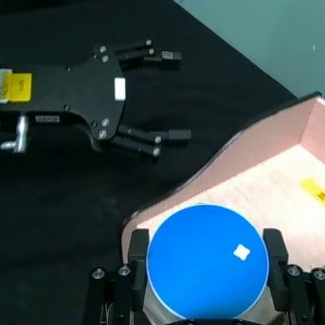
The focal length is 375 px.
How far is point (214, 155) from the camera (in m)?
0.278
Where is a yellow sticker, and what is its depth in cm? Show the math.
Position in the image: (19, 86)
Endpoints: (0, 87), (31, 88)
Size in the image = sqrt((31 - 0)^2 + (88 - 87)^2) = 31 px
Physical size: about 2.2 cm
Depth = focal length * physical size / size in the image = 375 * 2.2 / 31 = 26.6 cm
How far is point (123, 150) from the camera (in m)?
0.289
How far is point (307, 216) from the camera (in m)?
0.286
